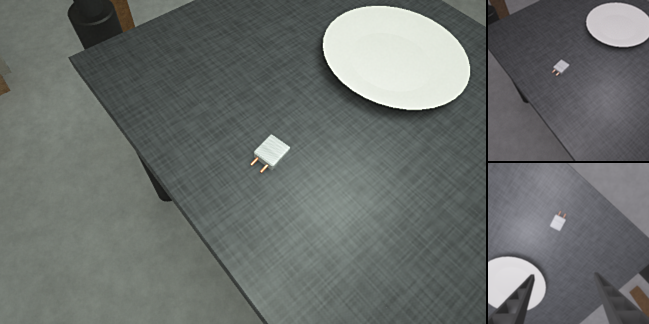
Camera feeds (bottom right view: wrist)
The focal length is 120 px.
**Depth estimate for the charger at [558, 221], please. I need it in cm. Just the number.**
42.0

**Looking at the image, does the charger at [558, 221] sit to the right of the end effector? True or false?**
False.

